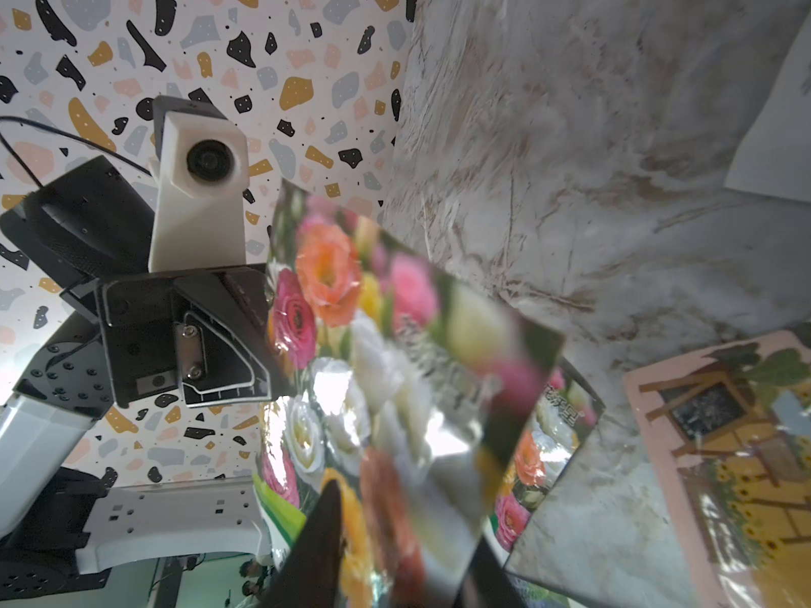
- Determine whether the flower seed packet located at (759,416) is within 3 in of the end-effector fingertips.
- Nope.
